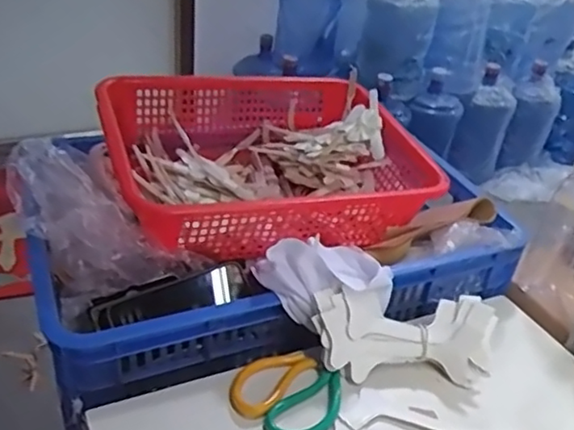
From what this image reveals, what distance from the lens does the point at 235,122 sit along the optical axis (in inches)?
37.73

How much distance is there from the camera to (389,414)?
0.618 metres

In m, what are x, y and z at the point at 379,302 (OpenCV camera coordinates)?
(0.102, 0.095, 0.676)

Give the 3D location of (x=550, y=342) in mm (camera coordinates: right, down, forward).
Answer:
(307, 149, 716)

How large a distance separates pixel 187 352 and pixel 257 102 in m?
0.437

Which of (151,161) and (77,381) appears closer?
(77,381)

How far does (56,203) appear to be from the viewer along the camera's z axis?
2.385ft

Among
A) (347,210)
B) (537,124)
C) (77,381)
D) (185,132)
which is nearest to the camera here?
(77,381)

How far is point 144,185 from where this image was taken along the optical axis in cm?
77.1

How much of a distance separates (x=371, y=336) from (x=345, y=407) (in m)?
0.078

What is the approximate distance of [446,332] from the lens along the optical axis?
65.9cm

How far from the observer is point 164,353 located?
0.644 metres

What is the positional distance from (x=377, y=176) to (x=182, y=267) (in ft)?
1.124

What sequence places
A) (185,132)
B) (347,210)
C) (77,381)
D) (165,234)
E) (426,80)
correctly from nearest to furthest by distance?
(77,381) < (165,234) < (347,210) < (185,132) < (426,80)

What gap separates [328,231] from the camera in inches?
31.17

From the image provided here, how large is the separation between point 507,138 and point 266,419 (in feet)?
7.037

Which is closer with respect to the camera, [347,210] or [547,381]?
[547,381]

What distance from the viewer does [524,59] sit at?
2.398 m

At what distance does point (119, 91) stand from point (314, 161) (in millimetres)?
287

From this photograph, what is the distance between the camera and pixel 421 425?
60.7 cm

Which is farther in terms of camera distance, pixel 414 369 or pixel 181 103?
pixel 181 103

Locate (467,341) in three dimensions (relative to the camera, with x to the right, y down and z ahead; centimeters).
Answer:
(19.0, 13.4, 65.1)

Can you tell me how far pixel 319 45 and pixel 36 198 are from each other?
163.8 centimetres
